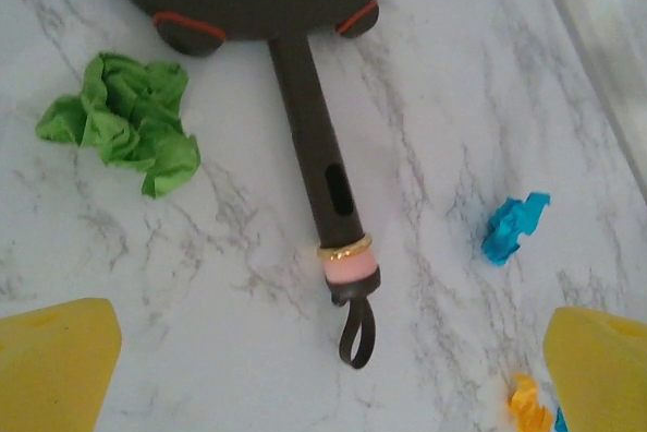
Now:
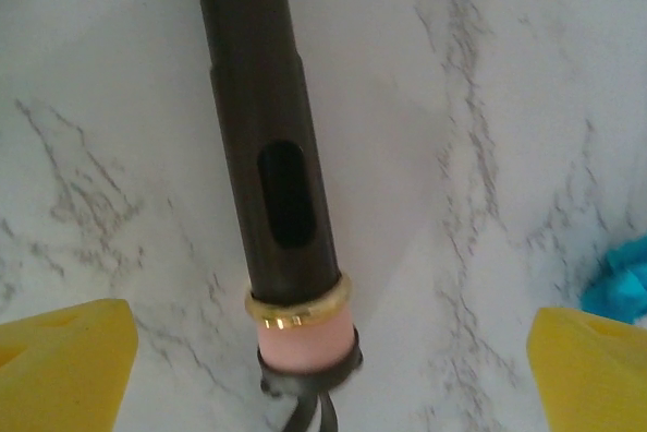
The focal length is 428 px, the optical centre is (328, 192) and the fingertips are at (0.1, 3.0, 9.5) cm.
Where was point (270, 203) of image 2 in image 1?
[331, 194]
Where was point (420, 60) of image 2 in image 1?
[377, 122]
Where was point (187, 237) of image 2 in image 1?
[280, 227]
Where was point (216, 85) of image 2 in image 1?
[297, 141]
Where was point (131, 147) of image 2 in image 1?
[250, 179]
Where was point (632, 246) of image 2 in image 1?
[499, 210]
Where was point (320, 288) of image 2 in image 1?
[358, 237]
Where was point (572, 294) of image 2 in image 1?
[477, 245]
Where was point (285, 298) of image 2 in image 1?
[341, 243]
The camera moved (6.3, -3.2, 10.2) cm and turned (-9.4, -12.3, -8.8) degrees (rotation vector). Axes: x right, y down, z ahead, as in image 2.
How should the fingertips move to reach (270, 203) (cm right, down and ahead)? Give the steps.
In image 1: (331, 194)
Lens distortion: small
Without the rotation = (331, 194) rotated by (9.4, 12.3, 8.8) degrees = (430, 130)
Parallax in x = 430 − 270 = 160 px
Pixels from centre = 430 − 328 = 102 px
Depth = (focal length × move right − pixels from centre × move ahead) ÷ parallax = (428 × 6.3 − 102 × 10.2) ÷ 160 = (2696.4 − 1040.4) ÷ 160 = 1656 ÷ 160 = 10.3 cm
Right of the camera = (x − centre x) × depth ÷ focal length = (270 − 328) × 10.3 ÷ 428 = -1.4 cm
Down from the camera = (y − centre y) × depth ÷ focal length = (203 − 192) × 10.3 ÷ 428 = 0.3 cm
Offset = (right, down, depth) − fingertips = (-1.4, 0.3, 10.3) − (0.1, 3.0, 9.5) = (-1.5, -2.7, 0.8) cm
Would closing now pinch that exact spot? no
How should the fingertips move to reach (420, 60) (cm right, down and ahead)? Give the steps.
In image 1: (377, 122)
Lens distortion: small
Without the rotation = (377, 122) rotated by (9.4, 12.3, 8.8) degrees = (495, 58)
Parallax in x = 495 − 420 = 75 px
Pixels from centre = 495 − 328 = 167 px
Depth = (focal length × move right − pixels from centre × move ahead) ÷ parallax = (428 × 6.3 − 167 × 10.2) ÷ 75 = (2696.4 − 1703.4) ÷ 75 = 993 ÷ 75 = 13.2 cm
Right of the camera = (x − centre x) × depth ÷ focal length = (420 − 328) × 13.2 ÷ 428 = 2.8 cm
Down from the camera = (y − centre y) × depth ÷ focal length = (60 − 192) × 13.2 ÷ 428 = -4.1 cm
Offset = (right, down, depth) − fingertips = (2.8, -4.1, 13.2) − (0.1, 3.0, 9.5) = (2.7, -7.1, 3.7) cm
Would closing now pinch that exact spot? no
